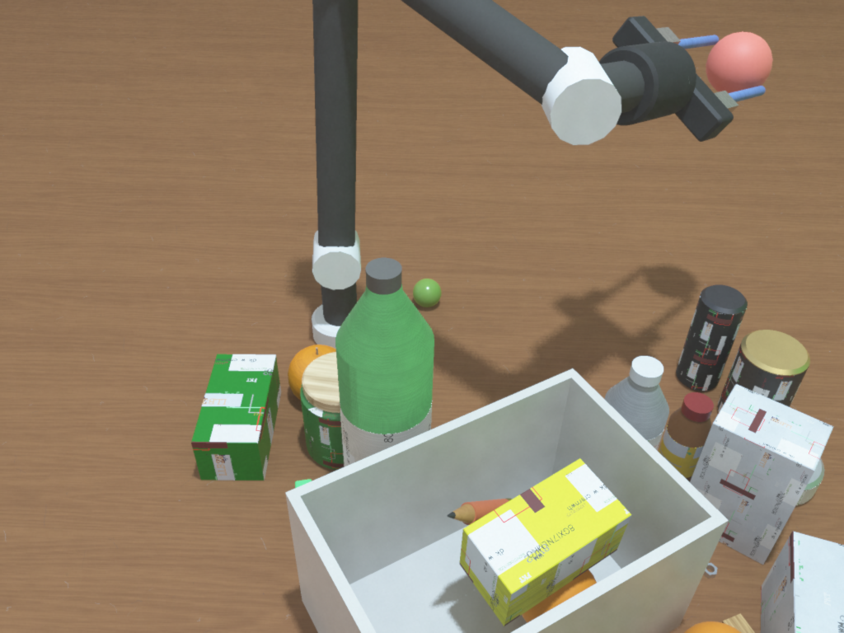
Can you tell if the box at (757, 467) is closer to the camera than point (307, 252)?
A. Yes
B. No
A
Find the distance between the bottle at (687, 433) and the camera.
A. 392 mm
B. 814 mm
B
I want to know how far the ball at (738, 63) is from the camera.
A. 814 mm
B. 433 mm
A
Estimate the distance from the camera to point (297, 190).
A. 919 mm
B. 1318 mm
B
What's the depth of point (590, 566) in this frame?
A. 693 mm
B. 320 mm
A
camera to point (759, 385) distance pls
A. 870 mm
B. 3737 mm
C. 1803 mm
A
closer to camera: point (434, 284) or point (579, 180)?
A. point (434, 284)
B. point (579, 180)
A
What's the camera depth reading for point (367, 553)?
A. 1075 mm
B. 746 mm
C. 518 mm
B
